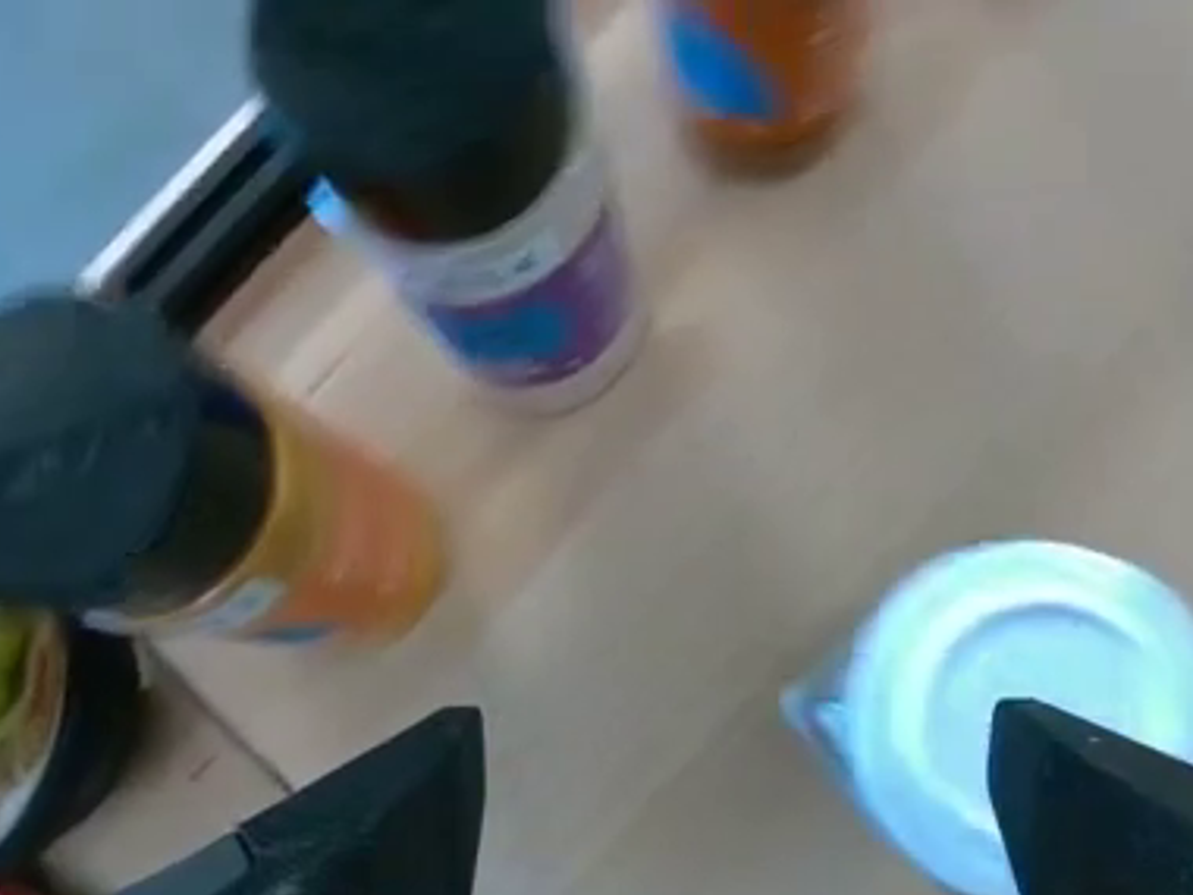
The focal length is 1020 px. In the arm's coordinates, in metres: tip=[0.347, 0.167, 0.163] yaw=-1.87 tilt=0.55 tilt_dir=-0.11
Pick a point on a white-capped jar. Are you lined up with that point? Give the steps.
White-capped jar: pixel (1037, 623)
Going straight down, the gripper lands at: (742, 760)
Error right in the picture ≈ 0.037 m
Error up in the picture ≈ 0.016 m
Picture right, in the arm's axes = (cos(yaw), sin(yaw)) = (cos(-1.87), sin(-1.87)) = (-0.295, -0.956)
Picture up, in the arm's axes = (-sin(yaw), cos(yaw)) = (0.956, -0.295)
Move = error right · picture right + error up · picture up = 0.037 · (-0.295, -0.956) + 0.016 · (0.956, -0.295) = (0.004, -0.040) m
Goal = tip + move = (0.347, 0.167) + (0.004, -0.040) = (0.351, 0.127) m
Distance to move = √(0.004² + (-0.040)²) = 0.040 m
Lined up (within 0.02 m)? 0.040 ≥ 0.02, so no
